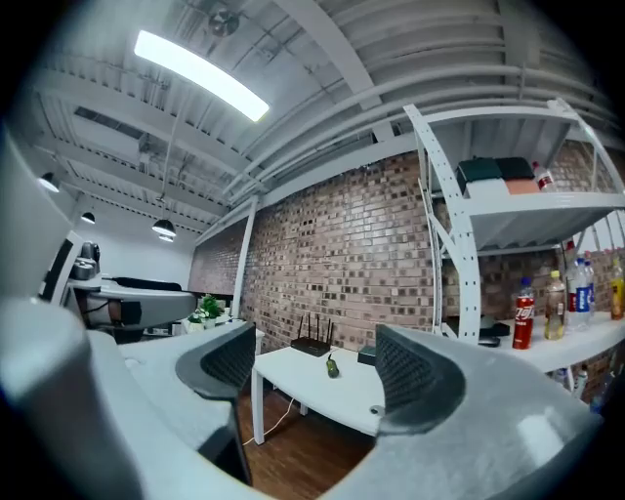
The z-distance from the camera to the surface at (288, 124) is five feet.
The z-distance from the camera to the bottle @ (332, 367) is two feet.
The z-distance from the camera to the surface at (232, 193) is eight feet.
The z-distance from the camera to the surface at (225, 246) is nine feet.
